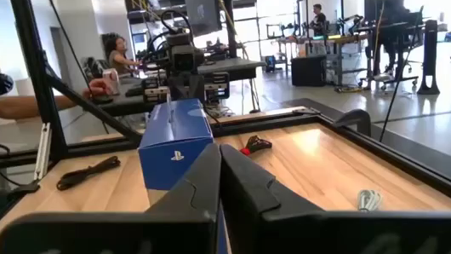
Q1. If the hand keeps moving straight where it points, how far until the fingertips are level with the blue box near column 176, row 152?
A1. 11.0 cm

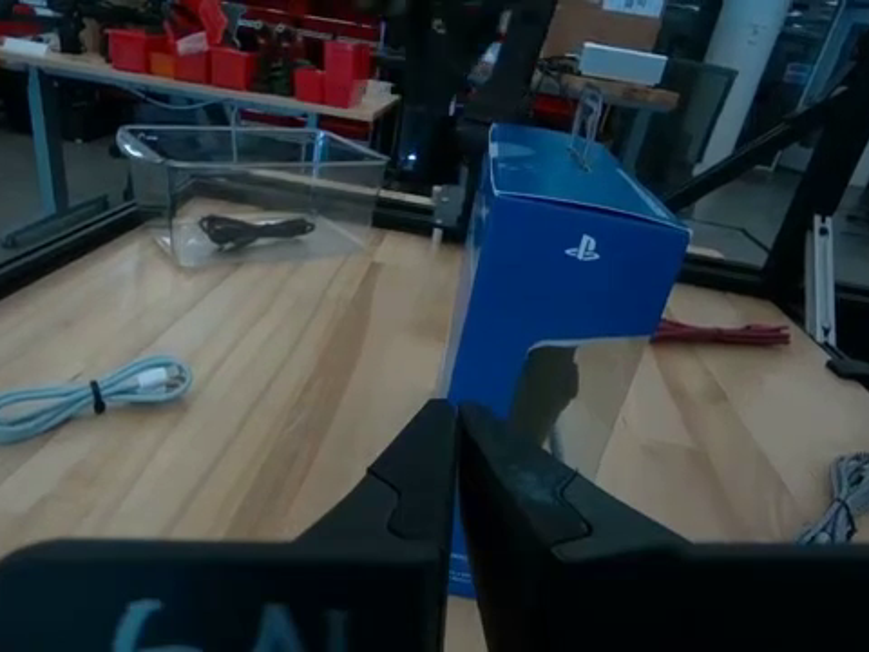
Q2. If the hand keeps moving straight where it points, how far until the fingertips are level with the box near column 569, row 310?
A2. 9.5 cm

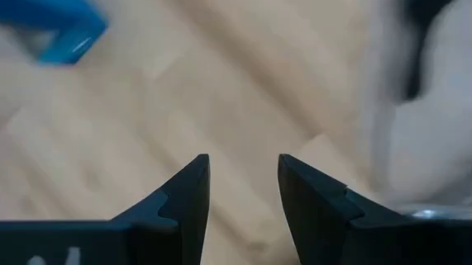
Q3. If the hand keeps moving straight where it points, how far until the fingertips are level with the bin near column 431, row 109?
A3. 13.8 cm

